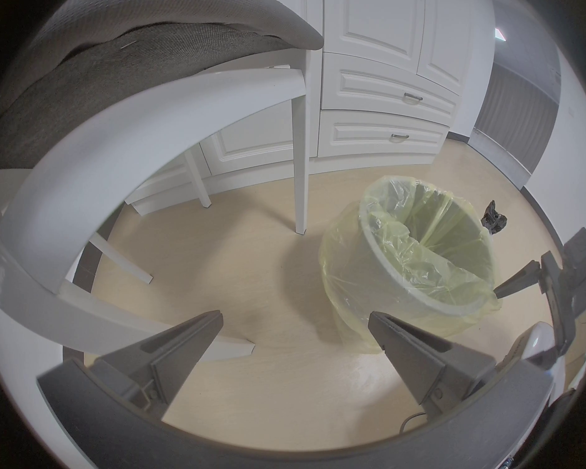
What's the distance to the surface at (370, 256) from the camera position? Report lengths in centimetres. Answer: About 15.3 cm
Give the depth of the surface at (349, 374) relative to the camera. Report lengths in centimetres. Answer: About 25.3 cm
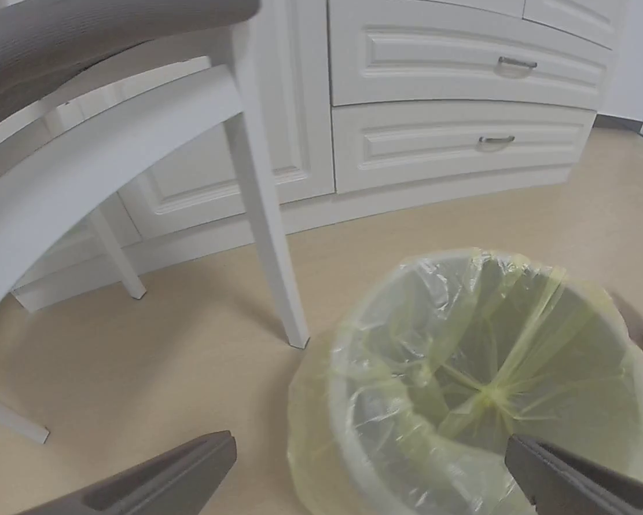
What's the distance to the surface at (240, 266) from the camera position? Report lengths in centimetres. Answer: About 61.5 cm
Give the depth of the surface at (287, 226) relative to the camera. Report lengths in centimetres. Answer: About 66.2 cm
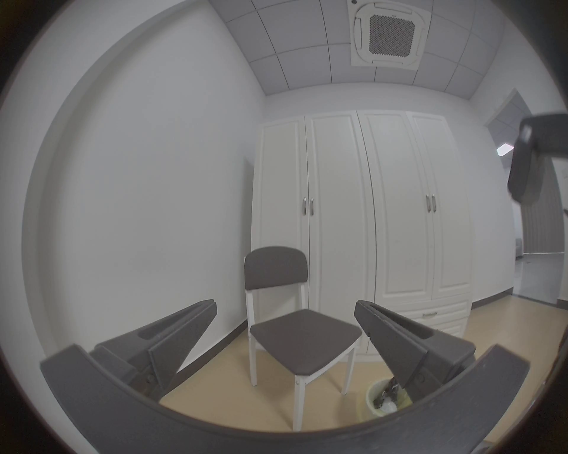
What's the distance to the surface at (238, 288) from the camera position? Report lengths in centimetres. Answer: About 121.5 cm
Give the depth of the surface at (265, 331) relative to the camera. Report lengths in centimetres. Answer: About 58.3 cm
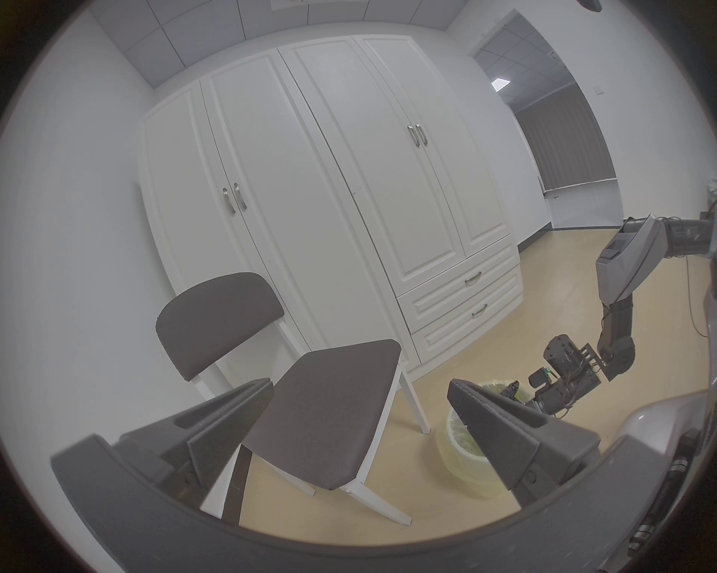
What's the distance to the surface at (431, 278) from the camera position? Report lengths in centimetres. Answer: About 80.3 cm
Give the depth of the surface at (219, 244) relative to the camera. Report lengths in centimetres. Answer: About 60.6 cm
